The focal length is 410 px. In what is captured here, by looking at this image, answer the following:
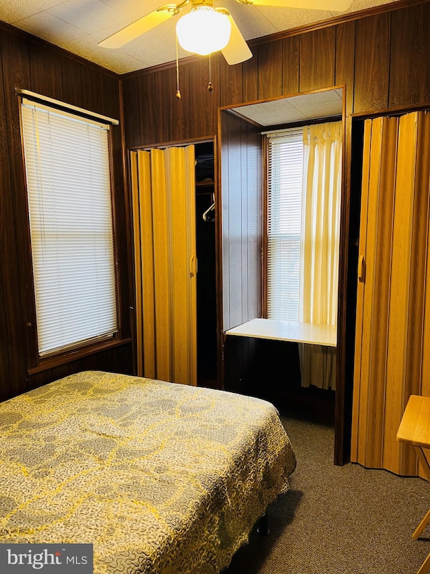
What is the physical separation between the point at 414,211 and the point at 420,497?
159 centimetres

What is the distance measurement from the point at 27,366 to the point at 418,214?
249cm

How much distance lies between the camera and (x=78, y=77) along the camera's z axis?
2.83 m

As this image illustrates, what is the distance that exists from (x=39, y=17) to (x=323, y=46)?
5.33 feet

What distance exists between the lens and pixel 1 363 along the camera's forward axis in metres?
2.41

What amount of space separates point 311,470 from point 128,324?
1761 mm

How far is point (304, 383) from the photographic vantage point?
347cm

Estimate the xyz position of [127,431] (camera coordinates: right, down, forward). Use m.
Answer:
(-0.39, 0.65, 1.83)

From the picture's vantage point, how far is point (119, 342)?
3244 mm

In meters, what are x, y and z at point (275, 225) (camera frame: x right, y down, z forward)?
(0.52, -0.54, 3.56)

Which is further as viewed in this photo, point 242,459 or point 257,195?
point 257,195

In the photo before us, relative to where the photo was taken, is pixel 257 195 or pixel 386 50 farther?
pixel 257 195

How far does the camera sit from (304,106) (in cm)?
295

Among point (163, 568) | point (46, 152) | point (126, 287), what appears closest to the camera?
point (163, 568)

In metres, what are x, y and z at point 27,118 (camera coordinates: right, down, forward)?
(-1.16, -1.04, 2.53)

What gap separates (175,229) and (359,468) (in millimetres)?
2053

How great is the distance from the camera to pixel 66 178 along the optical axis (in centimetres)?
281

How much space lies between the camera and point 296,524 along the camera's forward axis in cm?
210

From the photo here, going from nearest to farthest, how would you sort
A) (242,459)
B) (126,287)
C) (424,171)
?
(242,459), (424,171), (126,287)

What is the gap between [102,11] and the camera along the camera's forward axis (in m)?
2.20

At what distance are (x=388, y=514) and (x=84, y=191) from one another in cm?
276

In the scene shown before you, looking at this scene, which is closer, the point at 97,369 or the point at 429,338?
the point at 429,338

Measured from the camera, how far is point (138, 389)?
2.34 m
